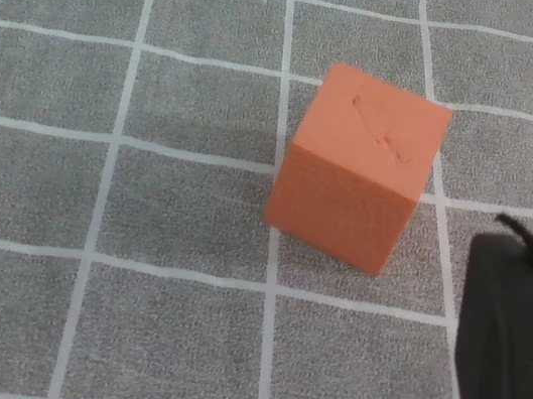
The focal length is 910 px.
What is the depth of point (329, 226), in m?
0.23
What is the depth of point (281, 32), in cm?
30.2
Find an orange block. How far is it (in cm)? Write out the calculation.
Pixel: (358, 165)
Edge pixels: (318, 249), (393, 86)
Size in pixels = √((393 − 318)² + (249 − 86)²) = 179 px
True size ≈ 4.7 cm
Distance from the camera = focal length × true size / size in pixels = 910 × 4.7 / 179 = 23.9 cm
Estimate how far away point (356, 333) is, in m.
0.23
